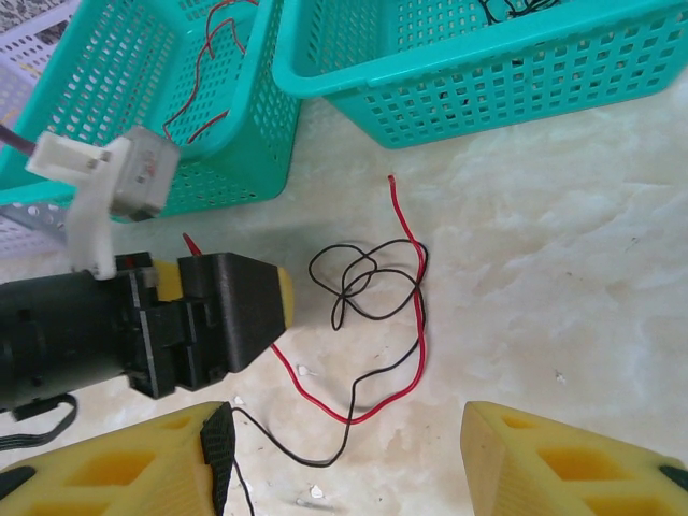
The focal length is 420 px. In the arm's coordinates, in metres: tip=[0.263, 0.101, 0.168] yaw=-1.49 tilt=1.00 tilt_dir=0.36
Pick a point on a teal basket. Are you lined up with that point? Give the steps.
Teal basket: at (419, 70)
Going straight down, the gripper lands at: (466, 460)
Gap right in the image ≈ 0.019 m, ignoring height (the point only appears left of the landing spot because of the viewpoint)
Gap up in the image ≈ 0.172 m
Image right, in the arm's axes = (cos(yaw), sin(yaw)) = (cos(-1.49), sin(-1.49)) = (0.081, -0.997)
Image up, in the arm's axes = (-sin(yaw), cos(yaw)) = (0.997, 0.081)
Move = gap right × image right + gap up × image up = 0.019 × (0.081, -0.997) + 0.172 × (0.997, 0.081) = (0.173, -0.005) m
Target = tip + move = (0.263, 0.101) + (0.173, -0.005) = (0.436, 0.096) m
Length of the move = √(0.173² + (-0.005)²) = 0.173 m
Lined up (within 0.02 m)? 0.173 ≥ 0.02, so no
